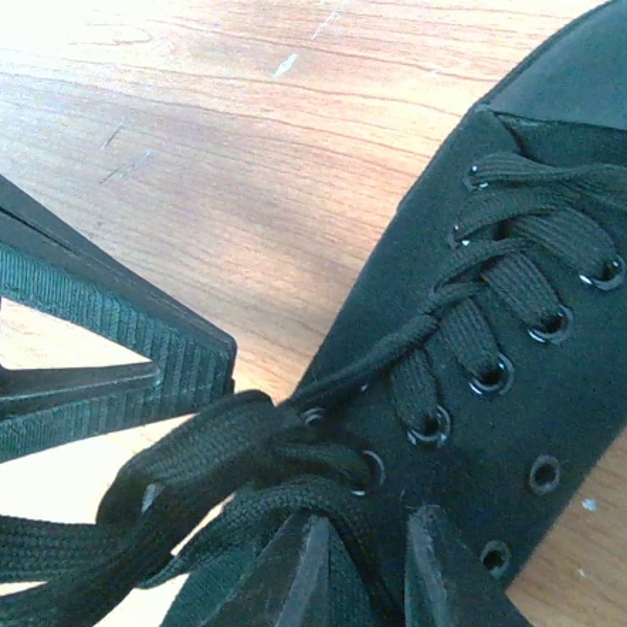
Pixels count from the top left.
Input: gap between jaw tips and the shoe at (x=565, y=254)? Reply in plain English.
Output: The gap between the jaw tips and the shoe at (x=565, y=254) is about 7.0 centimetres.
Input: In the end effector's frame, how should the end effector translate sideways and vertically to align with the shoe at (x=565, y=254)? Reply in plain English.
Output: The alignment correction needed for the shoe at (x=565, y=254) in the gripper frame is 4.1 centimetres right and 3.7 centimetres up.
